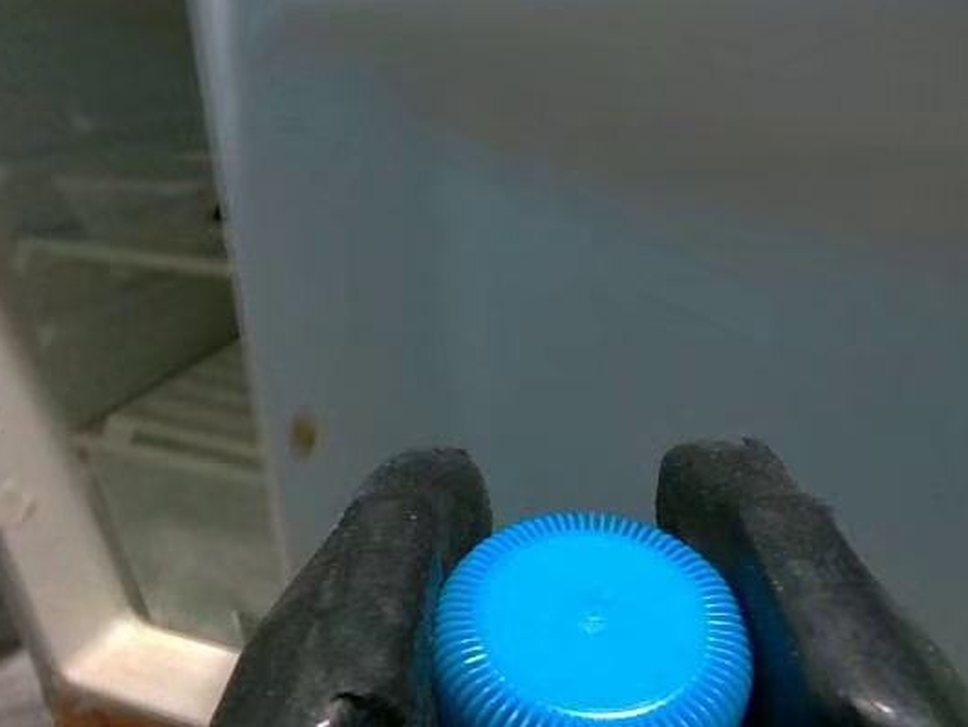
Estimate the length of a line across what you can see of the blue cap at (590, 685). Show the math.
Real size ~ 2.8 cm
Edges: (436, 685), (749, 685)
Size in the image = 749 - 436 = 313 px
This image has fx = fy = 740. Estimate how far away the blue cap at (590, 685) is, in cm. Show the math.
Depth = focal length * real size / size in the image = 740 * 2.8 / 313 = 6.6 cm
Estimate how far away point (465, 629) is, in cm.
6.8
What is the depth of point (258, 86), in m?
0.21
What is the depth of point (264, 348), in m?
0.25
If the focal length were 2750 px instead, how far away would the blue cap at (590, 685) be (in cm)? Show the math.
Depth = focal length * real size / size in the image = 2750 * 2.8 / 313 = 24.6 cm
